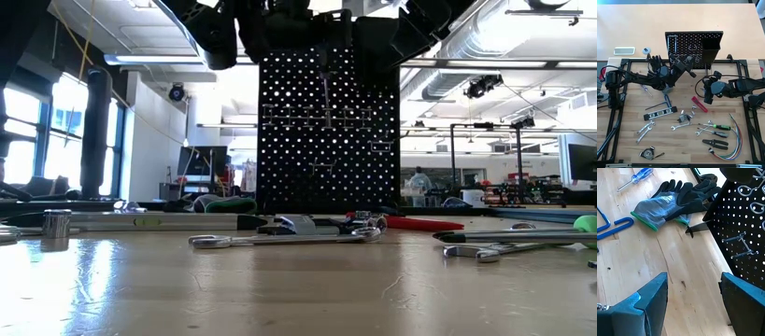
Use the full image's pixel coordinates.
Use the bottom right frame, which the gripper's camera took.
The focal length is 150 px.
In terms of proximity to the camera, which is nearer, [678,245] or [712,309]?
[712,309]

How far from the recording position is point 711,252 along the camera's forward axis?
42.3 centimetres

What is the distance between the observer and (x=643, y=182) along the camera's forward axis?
469mm

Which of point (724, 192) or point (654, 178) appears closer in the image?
point (724, 192)

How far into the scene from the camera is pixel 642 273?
1.076ft

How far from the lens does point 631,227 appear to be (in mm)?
376

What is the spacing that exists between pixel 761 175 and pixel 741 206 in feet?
0.221

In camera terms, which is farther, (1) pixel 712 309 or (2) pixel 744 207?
(1) pixel 712 309

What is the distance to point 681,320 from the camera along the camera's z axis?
0.308 m

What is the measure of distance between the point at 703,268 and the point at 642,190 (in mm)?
290

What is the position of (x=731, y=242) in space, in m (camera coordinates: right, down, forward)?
(0.122, -0.023, 0.369)

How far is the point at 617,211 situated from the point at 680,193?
0.615ft

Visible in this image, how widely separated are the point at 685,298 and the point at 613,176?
0.401 m

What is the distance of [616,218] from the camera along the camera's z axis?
0.373 metres

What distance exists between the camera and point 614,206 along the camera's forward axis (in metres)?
0.390

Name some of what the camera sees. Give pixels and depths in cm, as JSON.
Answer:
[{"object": "hex key", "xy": [605, 218], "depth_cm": 35.9}, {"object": "glove", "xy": [669, 200], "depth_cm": 42.4}]

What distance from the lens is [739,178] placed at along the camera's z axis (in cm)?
9.0

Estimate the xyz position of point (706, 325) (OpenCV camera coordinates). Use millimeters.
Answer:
(55, 156, 321)
